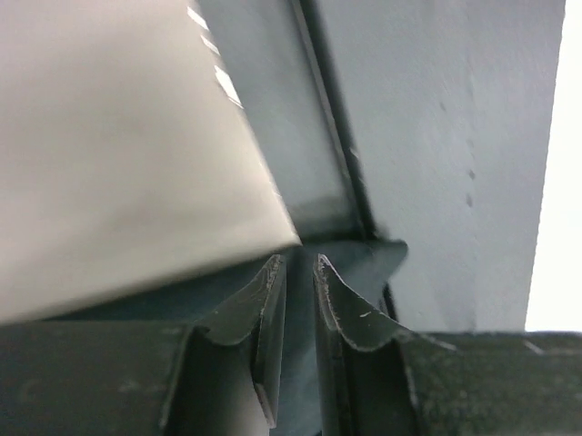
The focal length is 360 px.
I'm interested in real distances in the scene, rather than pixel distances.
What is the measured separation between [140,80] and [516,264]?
0.270m

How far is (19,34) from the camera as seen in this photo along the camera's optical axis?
0.335 ft

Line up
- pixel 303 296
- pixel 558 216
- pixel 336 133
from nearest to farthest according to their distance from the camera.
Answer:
pixel 336 133 → pixel 303 296 → pixel 558 216

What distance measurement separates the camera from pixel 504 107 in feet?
0.595

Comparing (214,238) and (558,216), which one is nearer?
(214,238)

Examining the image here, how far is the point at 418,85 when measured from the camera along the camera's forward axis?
0.522ft

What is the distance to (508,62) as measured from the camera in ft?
0.553

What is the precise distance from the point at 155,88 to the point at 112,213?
5.1 centimetres

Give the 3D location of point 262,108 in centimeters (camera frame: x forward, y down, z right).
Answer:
(14.1, -4.4, -1.3)

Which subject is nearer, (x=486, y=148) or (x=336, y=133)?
(x=336, y=133)

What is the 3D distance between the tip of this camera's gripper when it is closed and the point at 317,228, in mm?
37

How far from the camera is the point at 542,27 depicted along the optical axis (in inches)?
6.48

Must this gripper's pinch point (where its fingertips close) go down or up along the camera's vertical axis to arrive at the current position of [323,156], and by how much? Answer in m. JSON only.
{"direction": "up", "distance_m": 0.047}

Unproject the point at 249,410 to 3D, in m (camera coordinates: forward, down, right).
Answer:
(0.065, 0.035, -0.008)

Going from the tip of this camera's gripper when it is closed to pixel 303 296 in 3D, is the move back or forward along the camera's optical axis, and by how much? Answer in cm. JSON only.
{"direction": "forward", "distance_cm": 3.6}

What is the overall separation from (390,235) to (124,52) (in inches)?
6.06

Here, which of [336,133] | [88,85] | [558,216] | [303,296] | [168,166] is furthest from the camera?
[558,216]

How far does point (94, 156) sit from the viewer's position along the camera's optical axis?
4.92 inches

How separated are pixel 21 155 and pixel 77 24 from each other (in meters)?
0.047

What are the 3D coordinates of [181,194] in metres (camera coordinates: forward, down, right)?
(0.144, -0.010, -0.046)

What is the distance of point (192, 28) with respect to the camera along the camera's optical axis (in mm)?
117

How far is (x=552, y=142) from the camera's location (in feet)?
0.702

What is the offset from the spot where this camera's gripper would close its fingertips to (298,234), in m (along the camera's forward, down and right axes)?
(0.031, -0.011, 0.001)

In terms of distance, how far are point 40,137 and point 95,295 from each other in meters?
0.070

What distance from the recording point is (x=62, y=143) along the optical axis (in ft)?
0.391

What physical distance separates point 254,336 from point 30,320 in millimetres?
131

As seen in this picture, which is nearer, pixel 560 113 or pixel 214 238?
pixel 214 238
